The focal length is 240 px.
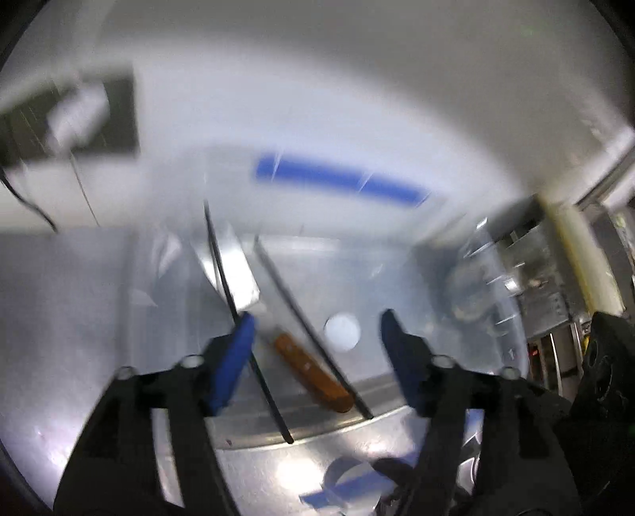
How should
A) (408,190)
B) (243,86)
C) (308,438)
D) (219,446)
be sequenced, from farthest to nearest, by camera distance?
(408,190) → (308,438) → (219,446) → (243,86)

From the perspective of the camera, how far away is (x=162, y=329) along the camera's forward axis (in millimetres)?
218

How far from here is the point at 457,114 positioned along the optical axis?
0.653 ft

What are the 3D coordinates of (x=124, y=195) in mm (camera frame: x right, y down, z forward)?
(-216, -68, 202)

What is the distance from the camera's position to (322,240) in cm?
36.5

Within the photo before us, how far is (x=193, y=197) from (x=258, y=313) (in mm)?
152

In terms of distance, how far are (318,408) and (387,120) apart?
12.50 inches

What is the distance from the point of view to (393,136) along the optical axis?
22.3 cm

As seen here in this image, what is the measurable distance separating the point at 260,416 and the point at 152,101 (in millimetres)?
313

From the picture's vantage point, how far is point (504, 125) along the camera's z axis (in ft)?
0.692

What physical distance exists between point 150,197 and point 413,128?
0.966 ft

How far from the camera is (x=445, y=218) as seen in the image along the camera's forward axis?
1.302 feet

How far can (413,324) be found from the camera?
35.6 centimetres

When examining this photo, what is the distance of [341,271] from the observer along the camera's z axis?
1.155 feet

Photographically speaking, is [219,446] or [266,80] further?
[219,446]

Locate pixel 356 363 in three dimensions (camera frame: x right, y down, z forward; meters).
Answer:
(0.050, 0.138, 0.289)

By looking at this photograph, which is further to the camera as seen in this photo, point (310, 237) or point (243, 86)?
point (310, 237)
